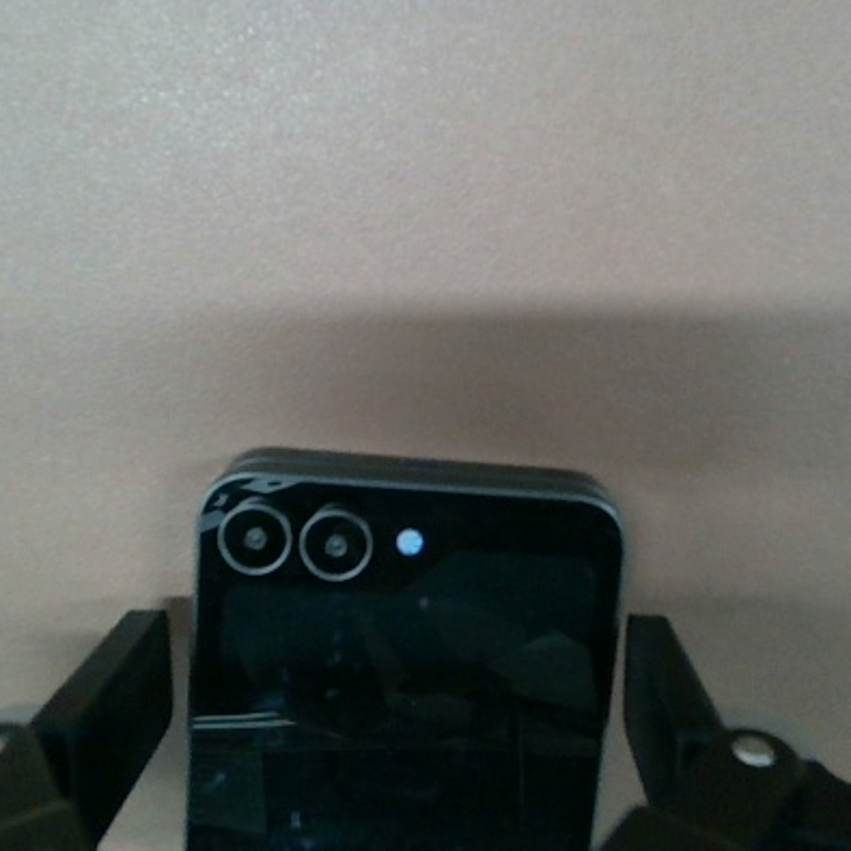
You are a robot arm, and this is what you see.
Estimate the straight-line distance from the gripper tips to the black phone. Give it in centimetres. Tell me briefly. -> Looks like 2.6 centimeters.
